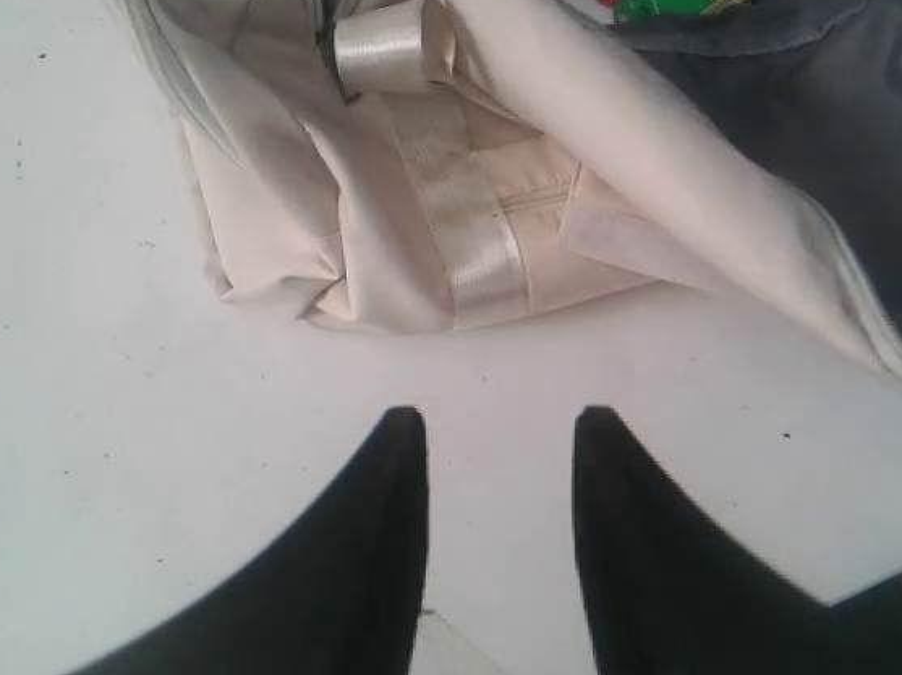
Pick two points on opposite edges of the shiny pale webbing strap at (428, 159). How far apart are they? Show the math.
Physical size ≈ 15.2 cm
Edges: (384, 9), (478, 326)
Size in pixels = √((478 - 384)² + (326 - 9)²) = 331 px
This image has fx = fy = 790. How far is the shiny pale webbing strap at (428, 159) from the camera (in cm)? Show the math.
Distance = focal length · physical size / size in pixels = 790 · 15.2 / 331 = 36.3 cm
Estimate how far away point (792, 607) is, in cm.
6.9
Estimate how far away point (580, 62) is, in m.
0.313
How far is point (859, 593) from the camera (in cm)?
37.6
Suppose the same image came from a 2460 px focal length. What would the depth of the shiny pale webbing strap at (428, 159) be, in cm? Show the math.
Distance = focal length · physical size / size in pixels = 2460 · 15.2 / 331 = 113.0 cm
